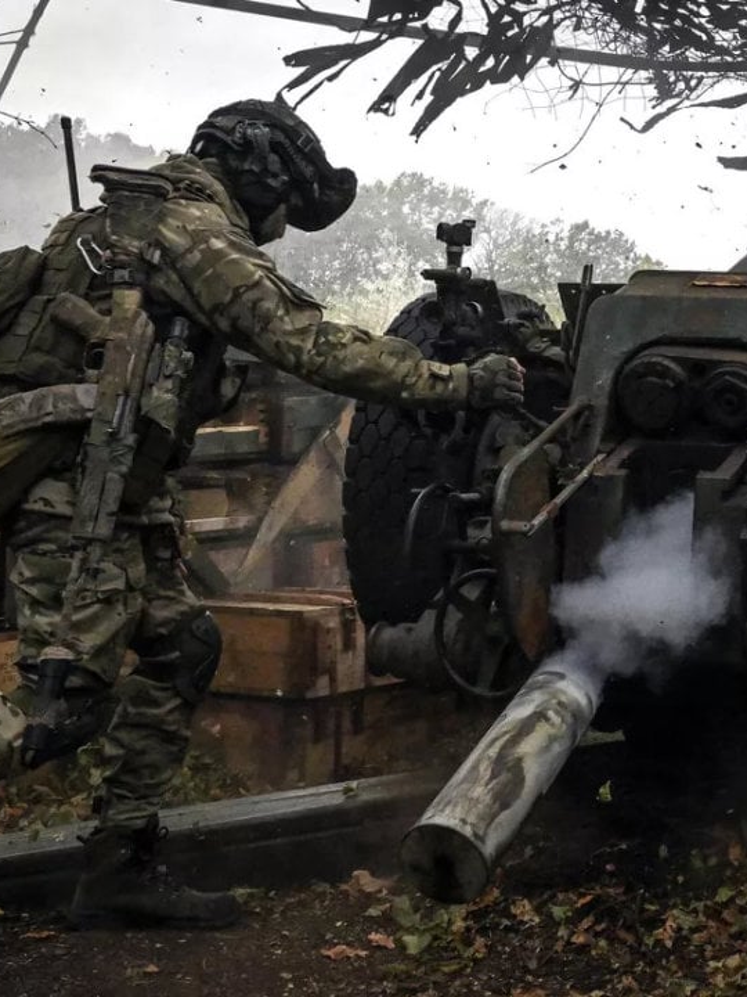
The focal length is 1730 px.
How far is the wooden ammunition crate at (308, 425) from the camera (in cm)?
683.6
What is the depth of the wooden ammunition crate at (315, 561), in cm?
696.1
